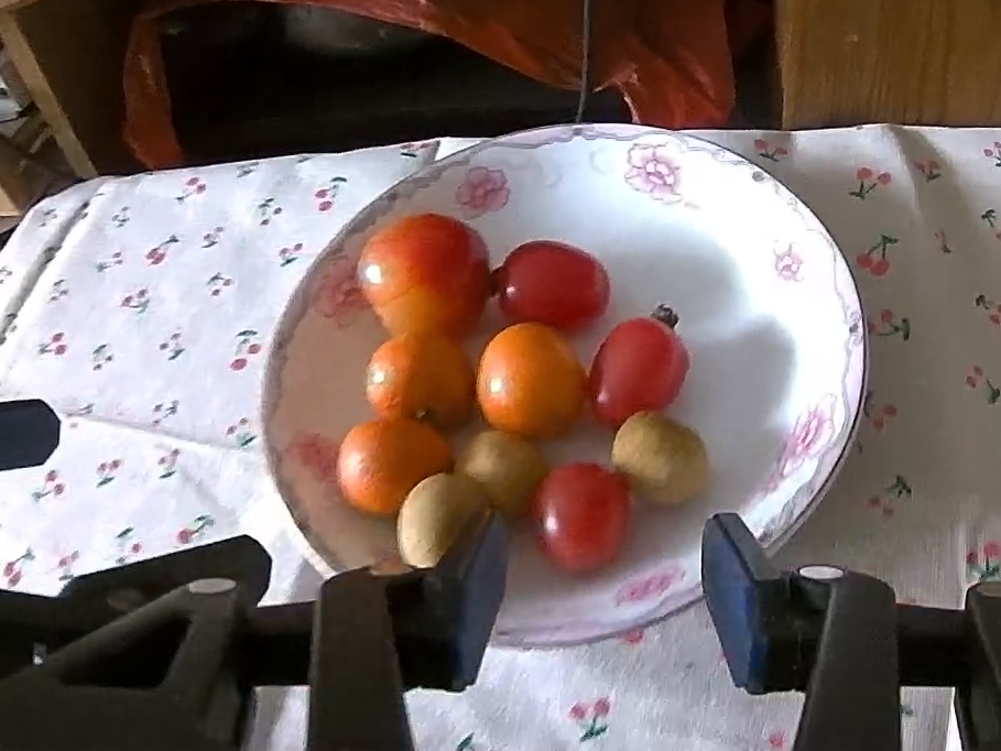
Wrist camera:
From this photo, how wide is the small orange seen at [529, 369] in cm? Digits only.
3.0

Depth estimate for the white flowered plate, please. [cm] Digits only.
27.1

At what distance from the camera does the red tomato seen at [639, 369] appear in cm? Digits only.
22.8

